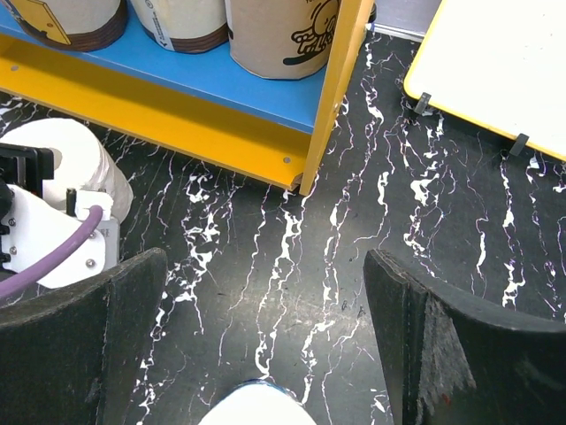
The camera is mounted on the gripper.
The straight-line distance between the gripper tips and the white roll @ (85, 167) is 11 in.
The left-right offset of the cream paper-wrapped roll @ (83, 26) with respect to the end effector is 7 in to the left.
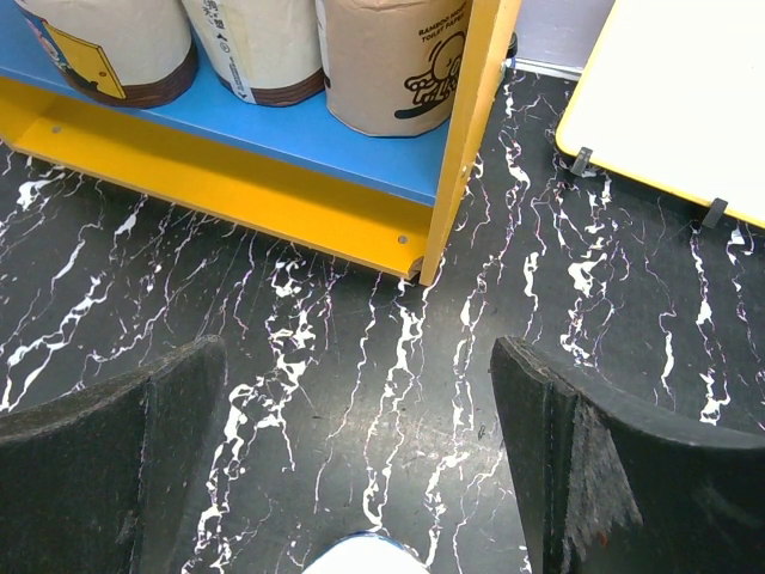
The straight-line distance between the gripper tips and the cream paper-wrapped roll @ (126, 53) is 12 in.
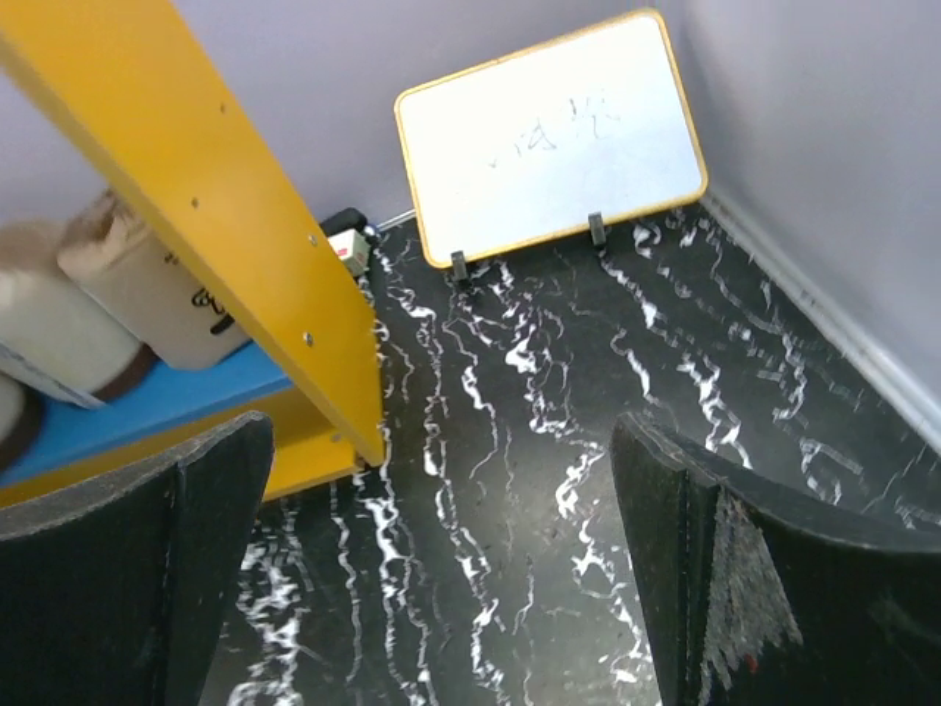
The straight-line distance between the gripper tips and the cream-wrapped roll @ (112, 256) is 12 in.
